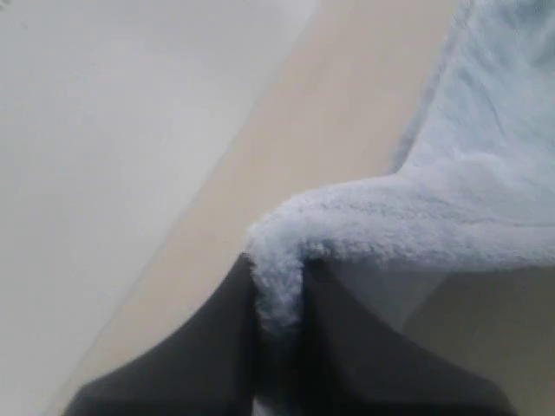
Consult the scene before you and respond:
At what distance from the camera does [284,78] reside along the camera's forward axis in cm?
61.1

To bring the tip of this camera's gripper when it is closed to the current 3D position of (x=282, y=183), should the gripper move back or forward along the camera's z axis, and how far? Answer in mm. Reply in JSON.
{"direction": "forward", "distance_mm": 392}

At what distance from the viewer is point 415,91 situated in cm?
41.8

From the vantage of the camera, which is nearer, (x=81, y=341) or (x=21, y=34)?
(x=21, y=34)

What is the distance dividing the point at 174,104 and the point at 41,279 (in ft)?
1.00

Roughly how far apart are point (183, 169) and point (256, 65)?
185mm

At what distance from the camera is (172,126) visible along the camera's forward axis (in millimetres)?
594

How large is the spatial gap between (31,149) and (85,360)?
350 millimetres

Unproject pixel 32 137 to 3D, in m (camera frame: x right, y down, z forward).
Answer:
(-0.293, -0.062, 0.520)

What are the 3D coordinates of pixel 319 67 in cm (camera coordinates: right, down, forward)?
(5.7, -15.9, 55.8)

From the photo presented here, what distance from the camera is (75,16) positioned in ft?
1.60

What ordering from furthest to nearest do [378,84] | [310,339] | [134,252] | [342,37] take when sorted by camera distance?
[134,252], [342,37], [378,84], [310,339]

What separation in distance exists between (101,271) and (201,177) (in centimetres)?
20.3

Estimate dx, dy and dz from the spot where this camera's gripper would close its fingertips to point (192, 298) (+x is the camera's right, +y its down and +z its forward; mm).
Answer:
(-108, 107, 423)

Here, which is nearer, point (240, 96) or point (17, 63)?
point (17, 63)

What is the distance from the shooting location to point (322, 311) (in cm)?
8.3

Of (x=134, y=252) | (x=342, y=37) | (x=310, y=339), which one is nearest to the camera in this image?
(x=310, y=339)

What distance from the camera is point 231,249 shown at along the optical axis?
0.53 metres

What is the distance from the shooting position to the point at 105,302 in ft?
2.19

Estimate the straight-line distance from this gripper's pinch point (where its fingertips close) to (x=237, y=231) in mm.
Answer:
420

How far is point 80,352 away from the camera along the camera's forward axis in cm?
68.0

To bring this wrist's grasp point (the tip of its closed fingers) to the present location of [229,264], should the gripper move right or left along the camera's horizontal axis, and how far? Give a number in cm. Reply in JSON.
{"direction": "left", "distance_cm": 5.8}

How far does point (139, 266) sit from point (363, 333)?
2.109 feet

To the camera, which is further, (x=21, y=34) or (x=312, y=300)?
(x=21, y=34)

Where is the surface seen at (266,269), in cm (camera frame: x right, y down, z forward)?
(-0.2, 1.9, 9.9)

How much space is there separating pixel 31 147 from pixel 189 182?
8.29 inches

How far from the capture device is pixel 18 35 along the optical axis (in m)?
0.47
